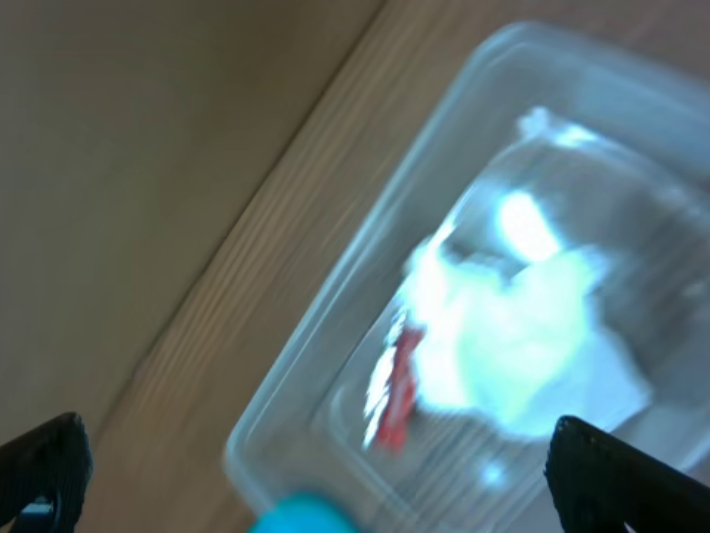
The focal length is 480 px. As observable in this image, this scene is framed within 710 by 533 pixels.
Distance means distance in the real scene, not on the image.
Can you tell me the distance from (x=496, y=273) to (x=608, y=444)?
9.28 inches

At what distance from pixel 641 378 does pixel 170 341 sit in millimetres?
398

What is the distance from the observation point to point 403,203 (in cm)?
28.8

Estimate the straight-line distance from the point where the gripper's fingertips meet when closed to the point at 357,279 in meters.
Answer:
0.212

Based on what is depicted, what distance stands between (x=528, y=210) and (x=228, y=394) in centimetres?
30.3

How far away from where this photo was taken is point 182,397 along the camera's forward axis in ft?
1.525

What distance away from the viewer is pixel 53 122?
247 mm

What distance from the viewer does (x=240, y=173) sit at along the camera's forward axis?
15.79 inches

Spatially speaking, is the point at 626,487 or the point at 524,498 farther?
the point at 524,498

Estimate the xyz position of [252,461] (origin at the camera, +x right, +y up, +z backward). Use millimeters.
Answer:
(-74, -140, -340)

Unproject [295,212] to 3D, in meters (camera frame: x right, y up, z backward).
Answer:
(-0.053, 0.047, -0.415)

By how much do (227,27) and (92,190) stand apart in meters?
0.135

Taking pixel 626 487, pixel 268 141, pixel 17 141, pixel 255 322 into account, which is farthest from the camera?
pixel 255 322

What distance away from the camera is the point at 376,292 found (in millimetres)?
346

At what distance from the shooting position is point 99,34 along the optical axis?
0.236m

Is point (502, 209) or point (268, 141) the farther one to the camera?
point (268, 141)

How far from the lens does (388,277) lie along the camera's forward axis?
13.51 inches

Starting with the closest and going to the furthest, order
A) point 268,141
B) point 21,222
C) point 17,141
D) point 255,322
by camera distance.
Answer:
1. point 17,141
2. point 21,222
3. point 268,141
4. point 255,322

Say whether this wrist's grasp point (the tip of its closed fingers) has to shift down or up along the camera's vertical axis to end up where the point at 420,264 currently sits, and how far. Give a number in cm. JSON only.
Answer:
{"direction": "up", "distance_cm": 3.6}

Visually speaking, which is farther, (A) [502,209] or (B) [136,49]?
(A) [502,209]

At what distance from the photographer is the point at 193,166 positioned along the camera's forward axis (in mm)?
353

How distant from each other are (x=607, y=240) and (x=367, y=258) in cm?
15.5

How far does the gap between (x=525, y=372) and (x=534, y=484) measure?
0.093 m

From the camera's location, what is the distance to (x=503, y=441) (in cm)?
34.1

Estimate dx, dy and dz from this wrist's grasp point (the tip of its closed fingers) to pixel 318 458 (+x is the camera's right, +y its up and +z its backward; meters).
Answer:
(-0.023, -0.126, -0.306)

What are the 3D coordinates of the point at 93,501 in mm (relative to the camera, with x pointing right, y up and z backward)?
(-294, -265, -516)

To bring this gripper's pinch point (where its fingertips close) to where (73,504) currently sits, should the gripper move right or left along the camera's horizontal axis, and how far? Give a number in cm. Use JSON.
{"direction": "left", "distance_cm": 4.5}
